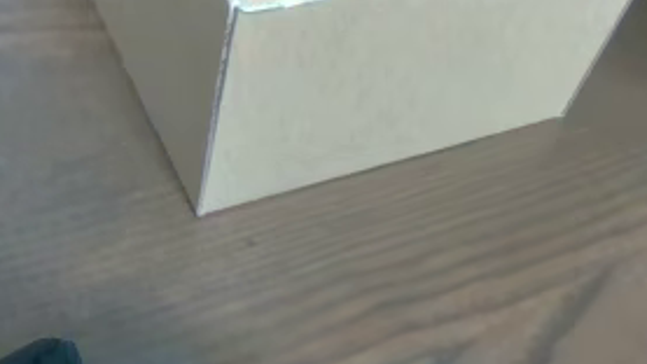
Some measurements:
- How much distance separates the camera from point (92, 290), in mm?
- 263 millimeters
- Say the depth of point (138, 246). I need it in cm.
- 27.6 centimeters
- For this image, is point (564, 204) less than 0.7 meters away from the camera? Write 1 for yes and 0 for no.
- 1
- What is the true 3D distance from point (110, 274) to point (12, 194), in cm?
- 4.7 centimeters
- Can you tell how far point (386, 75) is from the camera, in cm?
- 27.6 centimeters
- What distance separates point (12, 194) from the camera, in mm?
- 280 millimeters
